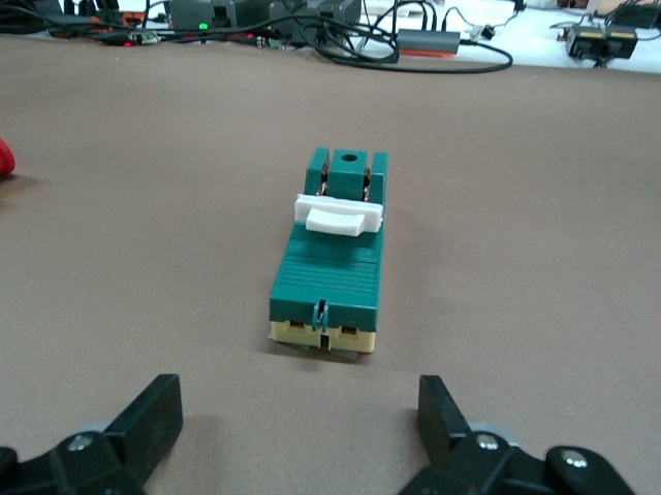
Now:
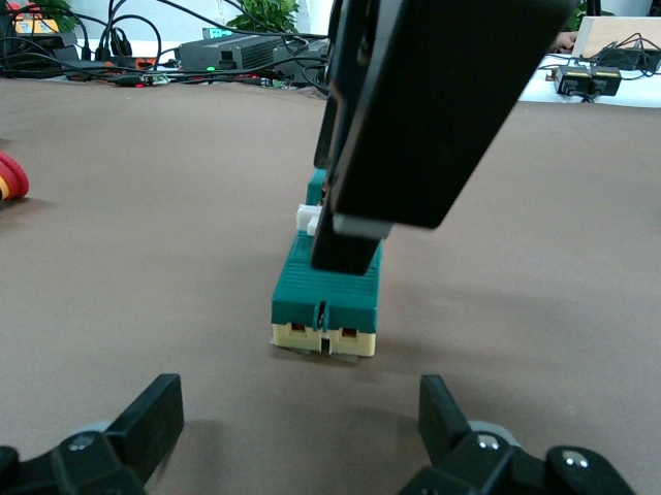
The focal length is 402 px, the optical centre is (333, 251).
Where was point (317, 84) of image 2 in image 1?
[316, 44]
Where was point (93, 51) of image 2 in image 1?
[77, 3]
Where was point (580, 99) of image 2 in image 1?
[593, 63]
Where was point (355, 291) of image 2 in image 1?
[355, 289]
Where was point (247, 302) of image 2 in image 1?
[244, 293]
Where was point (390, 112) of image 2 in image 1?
moved
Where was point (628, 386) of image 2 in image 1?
[628, 385]
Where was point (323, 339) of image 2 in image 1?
[322, 336]
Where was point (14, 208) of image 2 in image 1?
[2, 187]
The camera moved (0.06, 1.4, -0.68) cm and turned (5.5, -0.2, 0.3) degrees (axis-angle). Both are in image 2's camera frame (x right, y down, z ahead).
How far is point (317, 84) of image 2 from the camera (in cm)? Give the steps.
In image 1: (316, 44)
Lens distortion: small
Corrected for the turn = (316, 44) rotated by (-5.5, 0.2, -0.3) degrees = (317, 91)
Disparity in y = 91 - 84 = 7 px, too small to triangulate
Depth by eye ≈ 60.5 cm
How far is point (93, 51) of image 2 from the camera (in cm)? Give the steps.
In image 1: (77, 3)
Lens distortion: small
Corrected for the turn = (77, 3) rotated by (-5.5, 0.2, -0.3) degrees = (91, 55)
Disparity in y = 55 - 51 = 4 px, too small to triangulate
Depth by eye ≈ 75.8 cm
